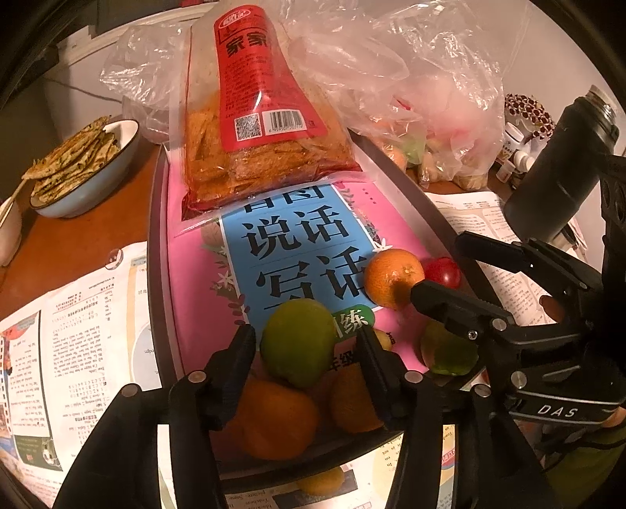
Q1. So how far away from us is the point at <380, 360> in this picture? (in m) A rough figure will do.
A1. roughly 0.09m

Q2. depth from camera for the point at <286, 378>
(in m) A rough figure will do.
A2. roughly 0.10m

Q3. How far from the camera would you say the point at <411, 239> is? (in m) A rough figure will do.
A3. roughly 0.21m

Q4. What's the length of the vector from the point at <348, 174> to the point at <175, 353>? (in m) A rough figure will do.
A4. roughly 0.22m

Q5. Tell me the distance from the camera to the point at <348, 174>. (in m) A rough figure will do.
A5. roughly 0.23m

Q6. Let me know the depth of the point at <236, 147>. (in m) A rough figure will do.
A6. roughly 0.17m

